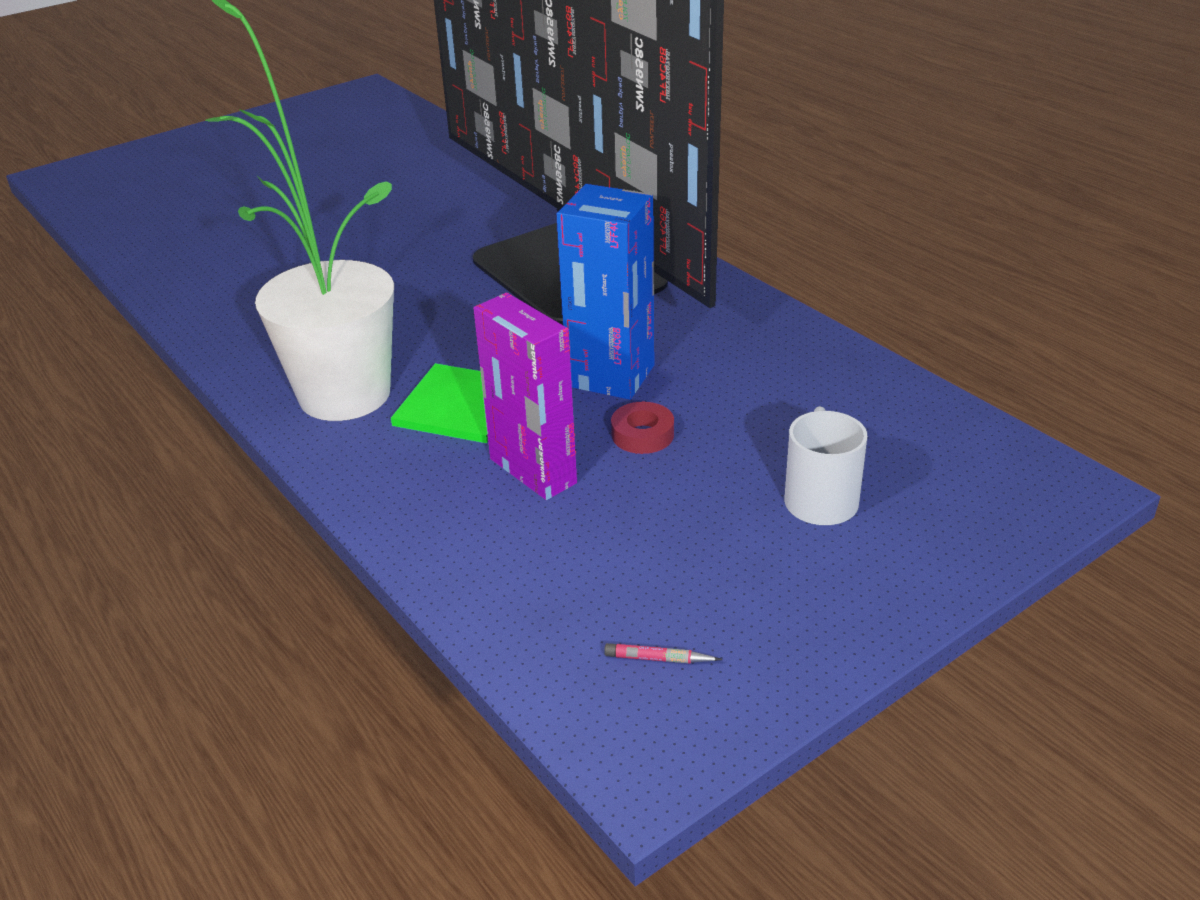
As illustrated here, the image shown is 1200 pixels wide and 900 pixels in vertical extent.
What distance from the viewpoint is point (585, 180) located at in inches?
54.50

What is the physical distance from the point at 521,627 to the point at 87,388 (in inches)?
78.01

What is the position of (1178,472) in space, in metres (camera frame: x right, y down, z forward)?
(1.102, 0.043, 2.313)

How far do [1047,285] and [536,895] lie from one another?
6.458 feet

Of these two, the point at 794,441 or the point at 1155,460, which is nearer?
the point at 794,441

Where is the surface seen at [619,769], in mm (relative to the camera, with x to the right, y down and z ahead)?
(14, 237, 902)

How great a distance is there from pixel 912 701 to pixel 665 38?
3.771ft

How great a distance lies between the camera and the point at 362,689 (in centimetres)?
194.4

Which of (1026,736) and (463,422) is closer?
(463,422)

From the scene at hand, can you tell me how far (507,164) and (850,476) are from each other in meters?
0.681

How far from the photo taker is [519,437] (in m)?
1.143

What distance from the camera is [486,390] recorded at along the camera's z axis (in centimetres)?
115.4

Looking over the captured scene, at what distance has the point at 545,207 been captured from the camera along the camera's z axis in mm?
1660

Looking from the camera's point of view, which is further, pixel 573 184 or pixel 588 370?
pixel 573 184

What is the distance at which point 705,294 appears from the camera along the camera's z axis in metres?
1.264

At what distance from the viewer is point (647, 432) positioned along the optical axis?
1206mm

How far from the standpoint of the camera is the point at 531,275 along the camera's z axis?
1.488 meters
